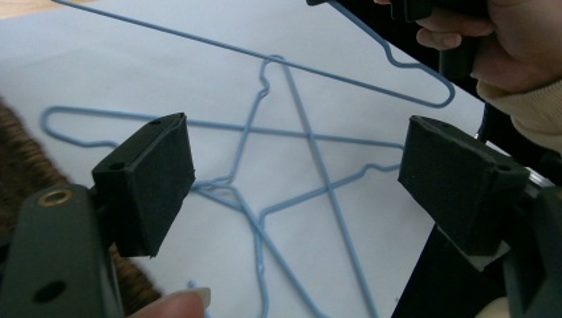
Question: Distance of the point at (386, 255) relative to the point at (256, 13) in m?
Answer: 0.406 m

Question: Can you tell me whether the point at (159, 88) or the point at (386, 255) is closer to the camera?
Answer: The point at (386, 255)

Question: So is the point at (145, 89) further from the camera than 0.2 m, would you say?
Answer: Yep

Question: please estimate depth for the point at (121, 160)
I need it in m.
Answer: 0.072 m

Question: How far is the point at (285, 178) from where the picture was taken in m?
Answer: 0.294 m

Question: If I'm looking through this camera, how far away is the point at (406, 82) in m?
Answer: 0.459 m

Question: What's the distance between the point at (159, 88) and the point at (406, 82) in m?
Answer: 0.368 m

